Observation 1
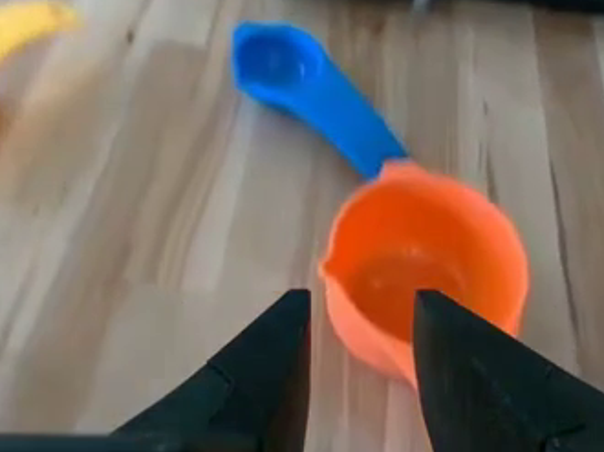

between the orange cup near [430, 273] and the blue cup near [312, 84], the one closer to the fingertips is the orange cup.
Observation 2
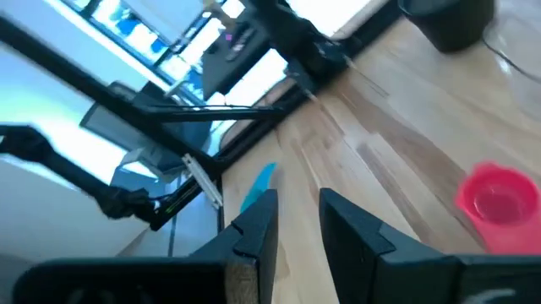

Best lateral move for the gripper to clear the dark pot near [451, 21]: left.
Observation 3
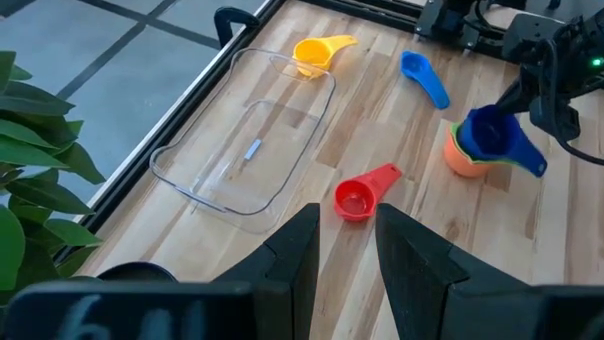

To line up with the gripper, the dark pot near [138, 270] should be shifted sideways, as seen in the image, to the right.
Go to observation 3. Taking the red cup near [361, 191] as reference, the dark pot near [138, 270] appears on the left side in the photo.
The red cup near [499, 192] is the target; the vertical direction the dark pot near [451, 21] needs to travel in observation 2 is down.
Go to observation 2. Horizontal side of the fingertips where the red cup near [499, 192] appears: right
